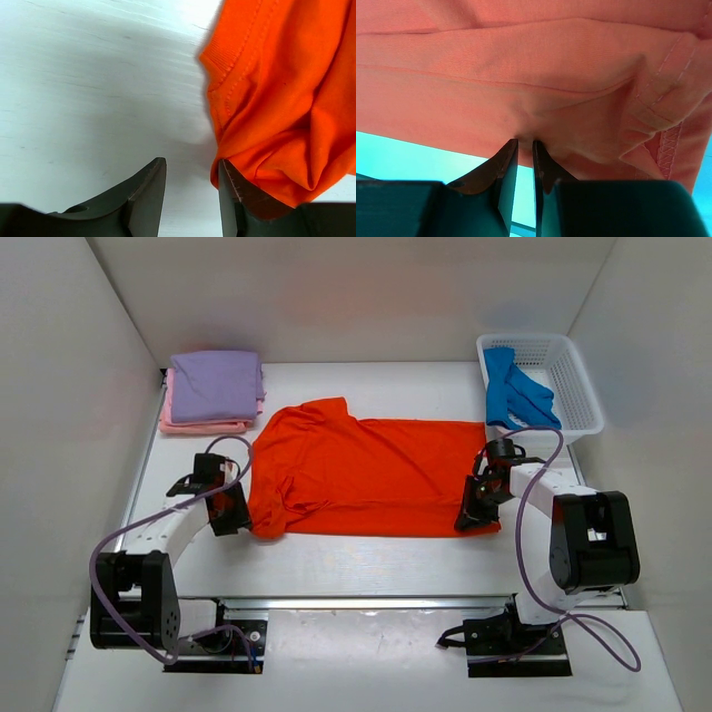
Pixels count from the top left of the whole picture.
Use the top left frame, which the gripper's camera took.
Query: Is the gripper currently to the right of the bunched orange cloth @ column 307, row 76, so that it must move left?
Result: No
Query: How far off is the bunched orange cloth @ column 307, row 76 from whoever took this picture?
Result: It's about 5.3 in away.
